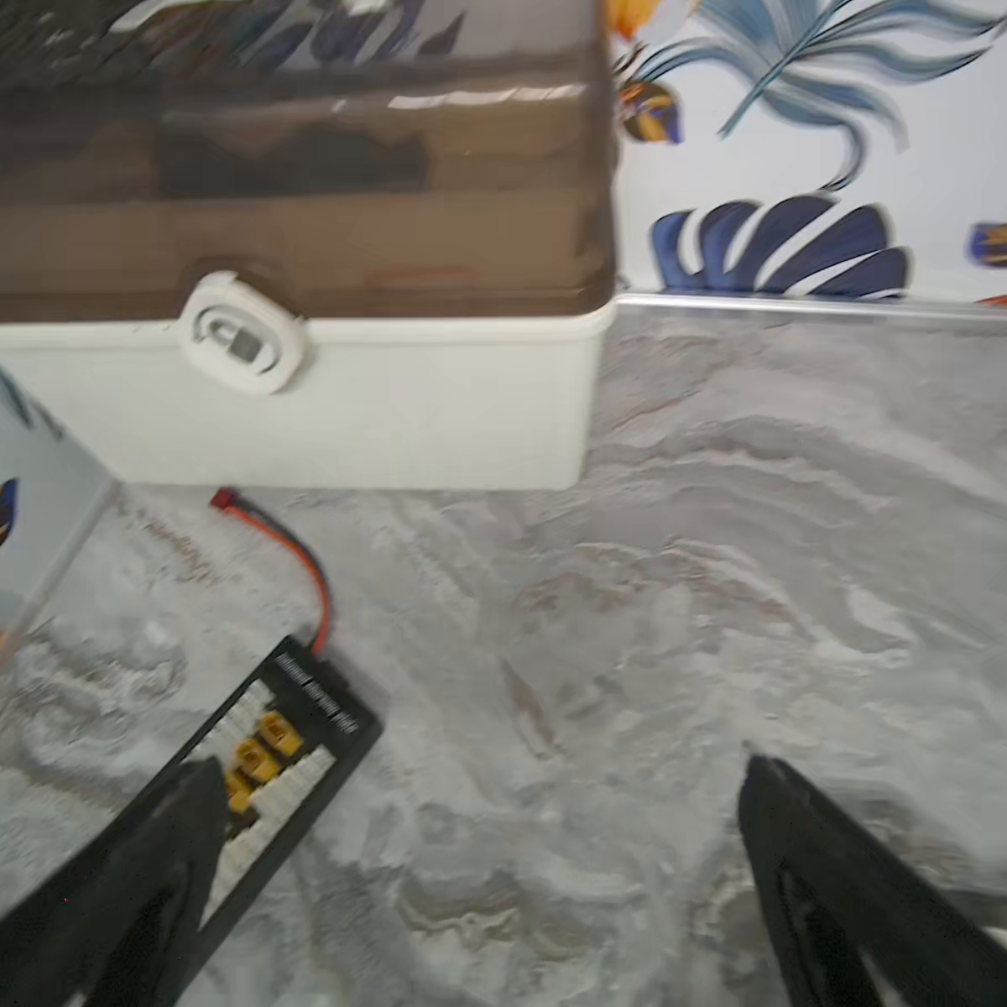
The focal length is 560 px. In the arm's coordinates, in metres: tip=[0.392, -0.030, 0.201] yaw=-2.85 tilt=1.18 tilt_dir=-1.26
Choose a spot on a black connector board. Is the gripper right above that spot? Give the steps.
Black connector board: pixel (303, 741)
Going straight down, the gripper lands at: (505, 912)
Gap right in the picture ≈ -0.093 m
Gap up in the picture ≈ 0.060 m
Picture right, in the arm's axes = (cos(yaw), sin(yaw)) = (cos(-2.85), sin(-2.85)) = (-0.958, -0.287)
Picture up, in the arm's axes = (-sin(yaw), cos(yaw)) = (0.287, -0.958)
Move = gap right × picture right + gap up × picture up = -0.093 × (-0.958, -0.287) + 0.060 × (0.287, -0.958) = (0.106, -0.031) m
New position = tip + move = (0.392, -0.030) + (0.106, -0.031) = (0.498, -0.061) m
Length of the move = √(0.106² + (-0.031)²) = 0.110 m
Lined up (within 0.02 m)? 0.110 ≥ 0.02, so no
